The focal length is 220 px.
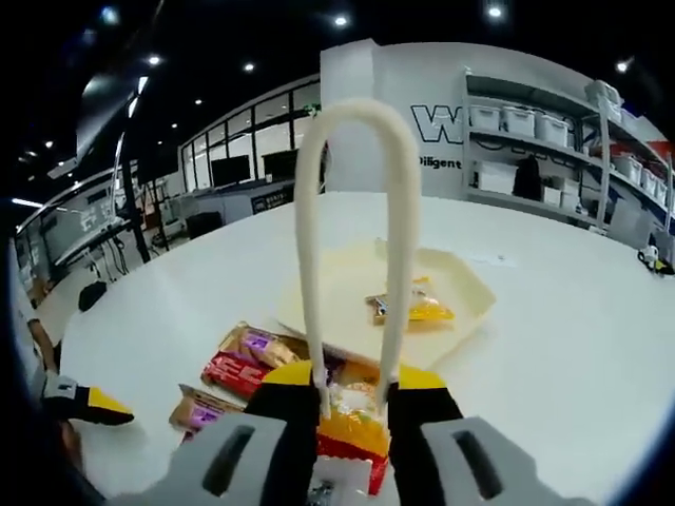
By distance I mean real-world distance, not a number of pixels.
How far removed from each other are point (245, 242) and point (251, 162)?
4.06 metres

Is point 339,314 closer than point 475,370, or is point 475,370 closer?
point 475,370

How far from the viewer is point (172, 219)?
10.994ft

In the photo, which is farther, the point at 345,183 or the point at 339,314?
the point at 345,183

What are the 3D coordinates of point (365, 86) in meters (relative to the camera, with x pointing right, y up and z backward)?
(0.166, 1.943, -1.853)

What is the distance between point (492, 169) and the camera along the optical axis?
1.57 m

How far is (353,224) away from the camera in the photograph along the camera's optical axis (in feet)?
1.74

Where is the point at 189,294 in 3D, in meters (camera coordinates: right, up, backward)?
(-0.236, -0.044, -0.262)

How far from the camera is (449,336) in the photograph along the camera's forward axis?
0.546 feet

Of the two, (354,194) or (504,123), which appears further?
(504,123)

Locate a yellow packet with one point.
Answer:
(413,306)

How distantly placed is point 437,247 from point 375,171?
2124 millimetres

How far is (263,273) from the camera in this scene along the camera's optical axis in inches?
12.46

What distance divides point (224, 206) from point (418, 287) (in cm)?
238.6

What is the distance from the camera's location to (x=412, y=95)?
6.231 ft

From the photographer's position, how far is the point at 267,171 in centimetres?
320.8

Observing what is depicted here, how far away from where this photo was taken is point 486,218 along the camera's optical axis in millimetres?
586

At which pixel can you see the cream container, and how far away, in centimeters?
(456, 276), 24.1 centimeters

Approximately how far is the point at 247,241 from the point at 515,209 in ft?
7.67

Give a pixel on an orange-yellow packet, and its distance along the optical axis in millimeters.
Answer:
(353, 430), 97 millimeters
